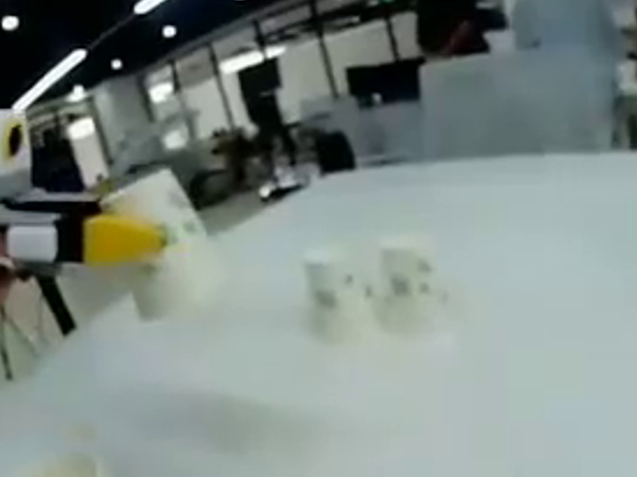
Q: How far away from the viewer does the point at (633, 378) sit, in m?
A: About 0.297 m
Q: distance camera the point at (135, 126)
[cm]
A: About 580.8 cm
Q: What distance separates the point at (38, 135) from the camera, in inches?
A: About 217.4 in
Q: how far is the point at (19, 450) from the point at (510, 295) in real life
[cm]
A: About 55.0 cm
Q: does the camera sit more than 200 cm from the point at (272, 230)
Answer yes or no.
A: No
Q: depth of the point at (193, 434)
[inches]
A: About 15.2 in
